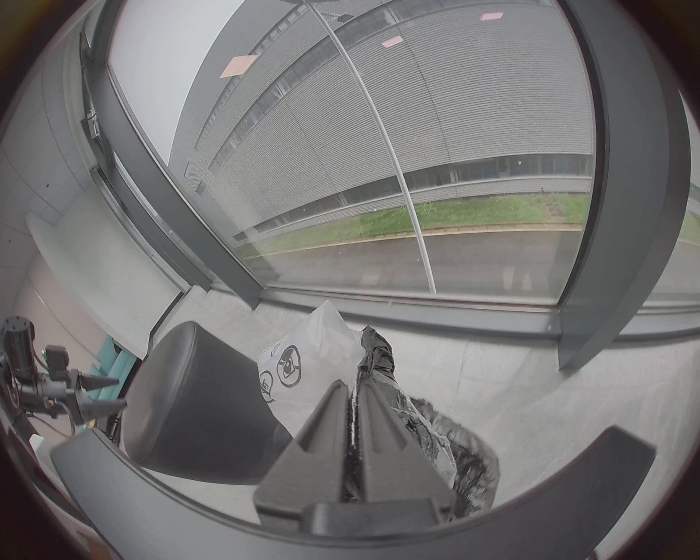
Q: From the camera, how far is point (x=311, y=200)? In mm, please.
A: 489 mm.
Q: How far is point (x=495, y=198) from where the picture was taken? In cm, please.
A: About 28.3 cm.
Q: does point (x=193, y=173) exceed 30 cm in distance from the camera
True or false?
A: true
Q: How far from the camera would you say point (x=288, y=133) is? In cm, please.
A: Roughly 35.1 cm from the viewpoint.
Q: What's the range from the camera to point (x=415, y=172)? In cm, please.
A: That's 32.3 cm.
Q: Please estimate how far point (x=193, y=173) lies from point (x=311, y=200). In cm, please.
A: My estimate is 61.6 cm.
